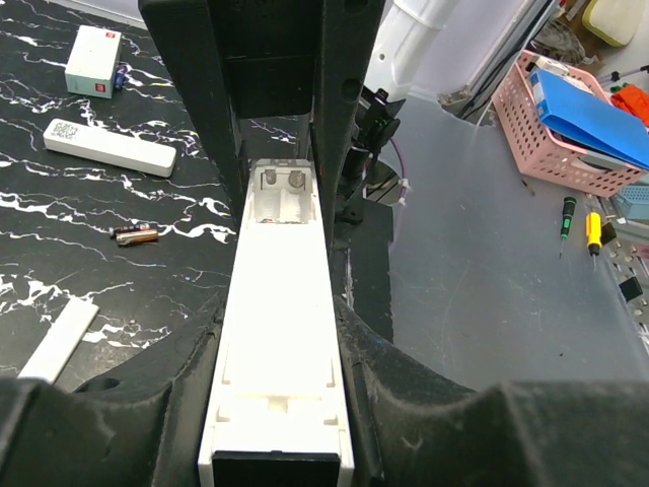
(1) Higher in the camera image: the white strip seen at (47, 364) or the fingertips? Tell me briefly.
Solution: The fingertips are higher in the camera image.
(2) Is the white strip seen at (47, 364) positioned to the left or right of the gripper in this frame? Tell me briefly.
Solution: My answer: left.
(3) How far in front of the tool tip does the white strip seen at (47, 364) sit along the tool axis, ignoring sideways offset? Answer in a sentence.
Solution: The white strip seen at (47, 364) is 8.4 centimetres ahead.
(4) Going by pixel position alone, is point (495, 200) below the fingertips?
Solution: No.
